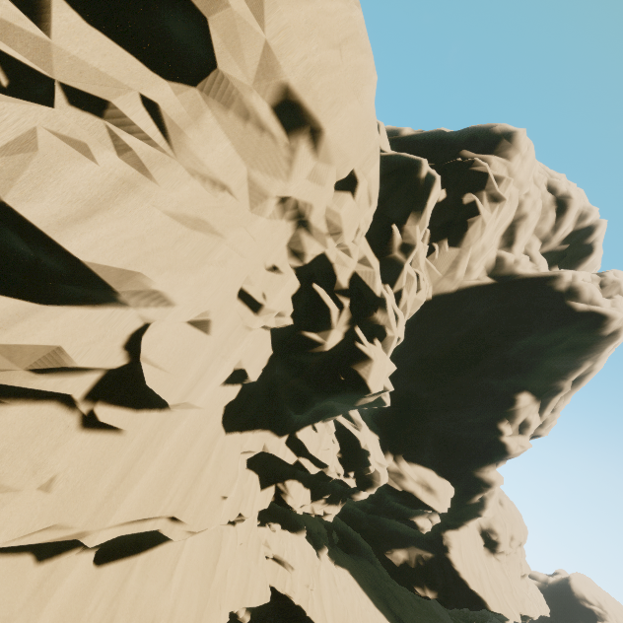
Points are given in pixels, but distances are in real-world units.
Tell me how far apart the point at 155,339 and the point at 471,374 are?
83.0ft

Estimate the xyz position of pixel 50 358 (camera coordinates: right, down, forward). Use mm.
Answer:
(-4255, 765, 5162)

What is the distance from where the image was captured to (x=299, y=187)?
8291 millimetres

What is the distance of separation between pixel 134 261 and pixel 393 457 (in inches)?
998

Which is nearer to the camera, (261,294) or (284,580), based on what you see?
(261,294)

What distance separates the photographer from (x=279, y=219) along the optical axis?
9.14m

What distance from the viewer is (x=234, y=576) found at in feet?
41.4

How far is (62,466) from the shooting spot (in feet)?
20.6

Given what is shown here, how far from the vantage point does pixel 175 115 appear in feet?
16.5

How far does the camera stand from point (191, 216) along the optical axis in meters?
6.02

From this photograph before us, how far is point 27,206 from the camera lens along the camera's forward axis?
411 cm

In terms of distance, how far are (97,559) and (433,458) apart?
2650 cm

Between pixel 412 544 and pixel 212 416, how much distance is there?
29.5m

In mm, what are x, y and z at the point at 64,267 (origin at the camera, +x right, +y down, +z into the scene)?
(-3660, -649, 4687)

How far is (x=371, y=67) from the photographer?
8.42 meters

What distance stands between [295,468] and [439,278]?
1482 cm

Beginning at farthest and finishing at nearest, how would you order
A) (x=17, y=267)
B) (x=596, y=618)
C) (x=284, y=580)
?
(x=596, y=618)
(x=284, y=580)
(x=17, y=267)

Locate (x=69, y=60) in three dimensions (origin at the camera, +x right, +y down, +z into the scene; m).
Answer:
(-3.08, -3.20, 4.03)

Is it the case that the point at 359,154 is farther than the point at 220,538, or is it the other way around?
the point at 220,538

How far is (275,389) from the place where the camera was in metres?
13.6

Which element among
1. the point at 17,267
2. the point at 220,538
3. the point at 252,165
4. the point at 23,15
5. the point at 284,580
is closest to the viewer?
the point at 23,15

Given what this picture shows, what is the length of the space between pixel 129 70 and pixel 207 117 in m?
1.28
